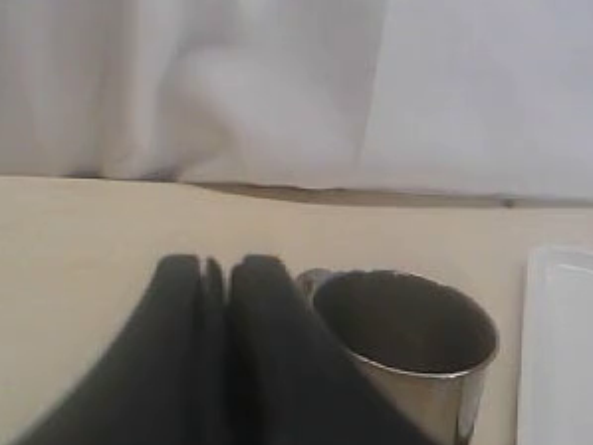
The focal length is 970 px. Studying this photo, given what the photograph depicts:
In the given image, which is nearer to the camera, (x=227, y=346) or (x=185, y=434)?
(x=185, y=434)

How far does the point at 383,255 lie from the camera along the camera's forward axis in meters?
0.652

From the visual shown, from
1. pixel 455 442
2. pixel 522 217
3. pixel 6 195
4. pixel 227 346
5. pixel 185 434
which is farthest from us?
pixel 522 217

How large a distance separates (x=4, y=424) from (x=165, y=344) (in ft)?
1.301

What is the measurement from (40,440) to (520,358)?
0.513 meters

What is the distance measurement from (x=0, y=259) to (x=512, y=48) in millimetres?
378

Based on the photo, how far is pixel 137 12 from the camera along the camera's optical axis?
2.078ft

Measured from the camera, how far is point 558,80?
71.5cm

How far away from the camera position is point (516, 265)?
2.181 ft

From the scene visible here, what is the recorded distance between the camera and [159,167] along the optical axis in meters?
0.700

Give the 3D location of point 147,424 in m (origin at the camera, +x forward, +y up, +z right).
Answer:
(0.079, -0.016, -0.012)

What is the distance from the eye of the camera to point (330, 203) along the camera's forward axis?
2.333ft

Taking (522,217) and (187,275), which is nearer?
(187,275)

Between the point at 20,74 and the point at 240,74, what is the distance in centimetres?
15.1

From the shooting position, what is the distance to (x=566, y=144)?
739 mm

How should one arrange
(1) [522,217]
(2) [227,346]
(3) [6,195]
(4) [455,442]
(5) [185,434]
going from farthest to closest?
(1) [522,217]
(3) [6,195]
(4) [455,442]
(2) [227,346]
(5) [185,434]

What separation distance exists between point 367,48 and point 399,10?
0.110ft

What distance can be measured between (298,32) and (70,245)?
209 mm

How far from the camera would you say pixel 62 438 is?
7.6cm

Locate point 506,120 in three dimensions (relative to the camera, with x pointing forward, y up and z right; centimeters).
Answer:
(71.9, 7.5, 15.3)

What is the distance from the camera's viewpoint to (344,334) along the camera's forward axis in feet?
1.511

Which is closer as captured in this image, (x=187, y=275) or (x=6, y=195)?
(x=187, y=275)

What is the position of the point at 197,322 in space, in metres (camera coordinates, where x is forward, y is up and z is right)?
(0.098, -0.010, -0.010)
